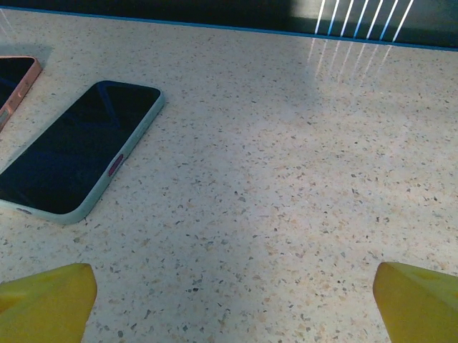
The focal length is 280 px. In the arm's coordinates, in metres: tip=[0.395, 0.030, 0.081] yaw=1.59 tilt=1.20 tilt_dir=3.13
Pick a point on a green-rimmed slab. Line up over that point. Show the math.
Green-rimmed slab: at (79, 153)
Going straight down, the gripper lands at: (227, 331)
Gap right in the image ≈ -0.113 m
Gap up in the image ≈ 0.116 m
Image right, in the arm's axes = (cos(yaw), sin(yaw)) = (cos(1.59), sin(1.59)) = (-0.019, 1.000)
Image up, in the arm's axes = (-sin(yaw), cos(yaw)) = (-1.000, -0.019)
Move = gap right * image right + gap up * image up = -0.113 * (-0.019, 1.000) + 0.116 * (-1.000, -0.019) = (-0.114, -0.115) m
Goal = tip + move = (0.395, 0.030) + (-0.114, -0.115) = (0.281, -0.085) m
Length of the move = sqrt((-0.114)^2 + (-0.115)^2) = 0.162 m
Already lined up (within 0.02 m)? 0.162 >= 0.02, so no
